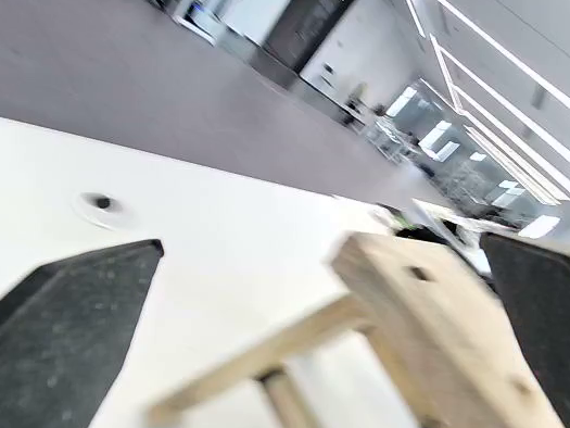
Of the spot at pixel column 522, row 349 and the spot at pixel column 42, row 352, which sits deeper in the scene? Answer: The spot at pixel column 522, row 349.
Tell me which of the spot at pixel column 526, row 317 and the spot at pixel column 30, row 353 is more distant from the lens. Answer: The spot at pixel column 526, row 317.
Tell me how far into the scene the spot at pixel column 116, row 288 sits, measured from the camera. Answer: 7.6 cm.
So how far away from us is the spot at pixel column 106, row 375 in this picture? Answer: 7.3 cm.
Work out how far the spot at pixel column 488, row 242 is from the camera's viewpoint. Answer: 9.2 cm.
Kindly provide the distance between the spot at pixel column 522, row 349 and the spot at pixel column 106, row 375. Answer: 9.8 cm.
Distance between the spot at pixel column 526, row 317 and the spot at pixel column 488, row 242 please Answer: 2.3 cm.
